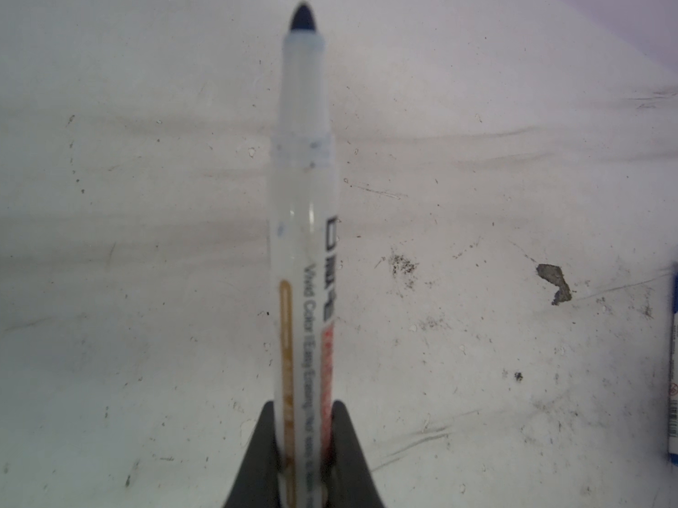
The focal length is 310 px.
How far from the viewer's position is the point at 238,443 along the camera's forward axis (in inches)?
5.83

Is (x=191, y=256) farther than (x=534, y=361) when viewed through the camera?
No

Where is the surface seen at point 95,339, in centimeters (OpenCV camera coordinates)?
(-11.5, 3.8, 13.5)

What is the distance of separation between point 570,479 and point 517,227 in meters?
0.151

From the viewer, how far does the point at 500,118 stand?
25.8cm

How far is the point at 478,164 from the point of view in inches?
9.45

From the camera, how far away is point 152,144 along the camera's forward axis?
16.2 centimetres

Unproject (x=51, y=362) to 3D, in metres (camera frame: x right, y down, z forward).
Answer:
(-0.130, 0.046, 0.127)

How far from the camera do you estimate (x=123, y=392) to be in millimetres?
135

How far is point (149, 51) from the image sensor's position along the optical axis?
17.2cm

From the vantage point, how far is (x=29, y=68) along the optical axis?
147 mm

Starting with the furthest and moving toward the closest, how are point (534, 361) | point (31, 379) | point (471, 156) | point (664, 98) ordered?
1. point (664, 98)
2. point (471, 156)
3. point (534, 361)
4. point (31, 379)

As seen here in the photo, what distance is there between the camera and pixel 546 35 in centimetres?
30.2

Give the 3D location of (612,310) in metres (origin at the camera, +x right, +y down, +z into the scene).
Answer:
(0.200, 0.039, 0.252)

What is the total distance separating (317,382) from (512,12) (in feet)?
1.189

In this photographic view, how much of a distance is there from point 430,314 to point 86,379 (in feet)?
0.608

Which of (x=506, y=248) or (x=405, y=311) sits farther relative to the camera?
(x=506, y=248)

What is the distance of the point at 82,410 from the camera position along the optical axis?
0.421ft

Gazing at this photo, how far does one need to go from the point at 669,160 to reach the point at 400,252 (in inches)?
11.88

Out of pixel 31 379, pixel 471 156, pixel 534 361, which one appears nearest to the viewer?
pixel 31 379

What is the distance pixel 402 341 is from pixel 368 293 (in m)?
0.033

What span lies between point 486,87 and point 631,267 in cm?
17.6

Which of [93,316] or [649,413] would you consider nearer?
[93,316]
